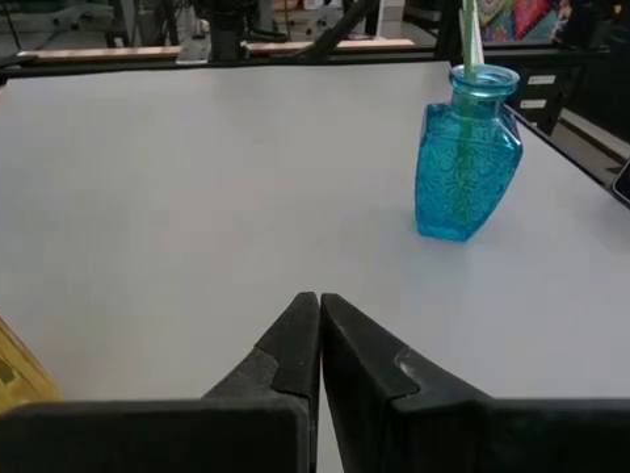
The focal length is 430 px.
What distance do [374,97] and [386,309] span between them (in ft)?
1.287

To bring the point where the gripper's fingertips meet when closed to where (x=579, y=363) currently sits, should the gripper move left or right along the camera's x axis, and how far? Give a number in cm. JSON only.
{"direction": "right", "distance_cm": 16.3}

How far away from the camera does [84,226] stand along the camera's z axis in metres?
0.356

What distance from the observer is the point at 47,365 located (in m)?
0.248

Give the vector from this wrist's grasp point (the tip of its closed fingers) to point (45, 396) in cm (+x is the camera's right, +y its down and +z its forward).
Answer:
(-14.5, 6.5, 10.3)

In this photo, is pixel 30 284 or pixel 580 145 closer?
pixel 30 284

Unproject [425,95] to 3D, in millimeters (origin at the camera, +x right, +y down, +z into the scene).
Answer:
(156, -200, 620)

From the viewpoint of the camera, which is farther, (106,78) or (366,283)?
(106,78)

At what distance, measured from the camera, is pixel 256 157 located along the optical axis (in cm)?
46.2

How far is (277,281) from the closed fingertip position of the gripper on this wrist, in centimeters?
20.9

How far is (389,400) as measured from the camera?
59 mm

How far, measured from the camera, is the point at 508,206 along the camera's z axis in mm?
408

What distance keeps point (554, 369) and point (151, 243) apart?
11.82 inches

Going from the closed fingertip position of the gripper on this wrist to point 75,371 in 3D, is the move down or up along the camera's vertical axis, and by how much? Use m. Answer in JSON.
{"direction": "down", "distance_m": 0.062}

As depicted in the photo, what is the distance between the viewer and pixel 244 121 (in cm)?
53.4

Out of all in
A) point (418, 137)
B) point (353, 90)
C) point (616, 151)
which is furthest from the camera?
point (616, 151)

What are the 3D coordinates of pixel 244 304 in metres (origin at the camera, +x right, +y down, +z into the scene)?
(-0.050, 0.048, 0.297)

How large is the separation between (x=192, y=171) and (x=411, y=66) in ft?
1.499

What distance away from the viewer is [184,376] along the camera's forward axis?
24.9 centimetres

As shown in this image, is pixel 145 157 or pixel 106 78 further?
pixel 106 78

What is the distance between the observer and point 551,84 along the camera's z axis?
79.2 cm

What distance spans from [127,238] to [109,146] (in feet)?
0.599

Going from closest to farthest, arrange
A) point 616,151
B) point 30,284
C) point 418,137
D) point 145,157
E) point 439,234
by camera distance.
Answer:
point 30,284
point 439,234
point 145,157
point 418,137
point 616,151

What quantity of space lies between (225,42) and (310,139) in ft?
0.971

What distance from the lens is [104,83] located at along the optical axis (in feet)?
2.047

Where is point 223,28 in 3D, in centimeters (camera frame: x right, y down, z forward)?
(-14.4, -32.6, 65.7)

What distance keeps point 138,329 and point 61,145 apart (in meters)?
0.314
